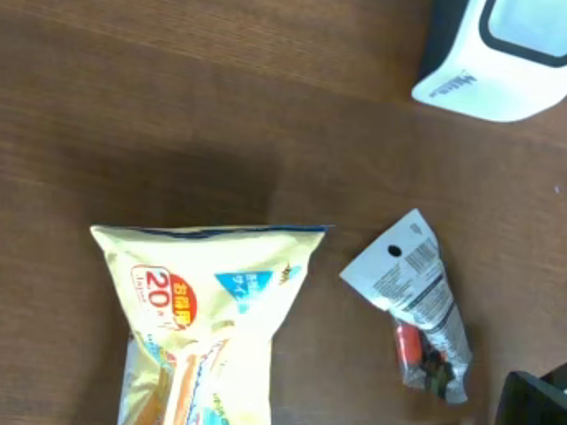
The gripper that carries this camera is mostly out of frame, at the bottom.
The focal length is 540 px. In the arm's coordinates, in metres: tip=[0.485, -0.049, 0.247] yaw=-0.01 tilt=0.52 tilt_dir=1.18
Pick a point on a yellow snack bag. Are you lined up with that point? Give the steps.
Yellow snack bag: pixel (209, 280)
Where the gripper would land: (161, 290)
Offset right in the image ≈ 0.025 m
Offset up in the image ≈ 0.004 m
Image right, in the arm's axes = (cos(yaw), sin(yaw)) = (cos(-0.01), sin(-0.01)) = (1.000, -0.010)
Image up, in the arm's axes = (-sin(yaw), cos(yaw)) = (0.010, 1.000)
Move = offset right × image right + offset up × image up = 0.025 × (1.000, -0.010) + 0.004 × (0.010, 1.000) = (0.025, 0.004) m
Target = tip + move = (0.485, -0.049) + (0.025, 0.004) = (0.510, -0.045) m
Length of the move = √(0.025² + 0.004²) = 0.025 m
Lined up (within 0.02 m)? 0.025 ≥ 0.02, so no
